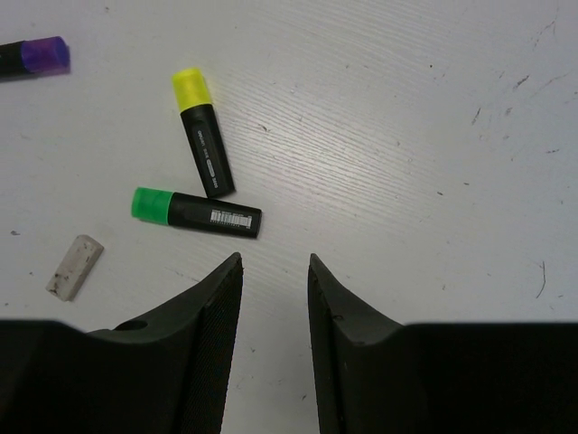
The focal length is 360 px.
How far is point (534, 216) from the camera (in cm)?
27.3
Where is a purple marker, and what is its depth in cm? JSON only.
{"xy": [23, 58], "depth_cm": 29.7}
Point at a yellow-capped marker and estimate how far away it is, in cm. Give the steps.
Pixel: (193, 99)
Endpoints: (185, 69), (220, 195)
Apparent size = √((220 - 185)² + (195 - 69)²) = 131 px
True size ≈ 10.6 cm
Distance from the camera = focal length · true size / apparent size = 360 · 10.6 / 131 = 29.1 cm
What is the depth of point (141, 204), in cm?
28.5
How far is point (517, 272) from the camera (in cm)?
27.3
